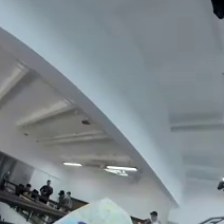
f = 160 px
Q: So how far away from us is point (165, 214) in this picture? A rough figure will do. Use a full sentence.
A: Measured from the camera, point (165, 214) is 441cm away.
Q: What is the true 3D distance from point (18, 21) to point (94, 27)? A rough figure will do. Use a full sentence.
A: Going straight from point (18, 21) to point (94, 27) covers 103cm.
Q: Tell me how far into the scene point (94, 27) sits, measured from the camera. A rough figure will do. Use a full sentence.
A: Along the camera's viewing axis, point (94, 27) is 197cm out.
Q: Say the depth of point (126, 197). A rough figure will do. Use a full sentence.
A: In this image, the depth of point (126, 197) is roughly 511cm.
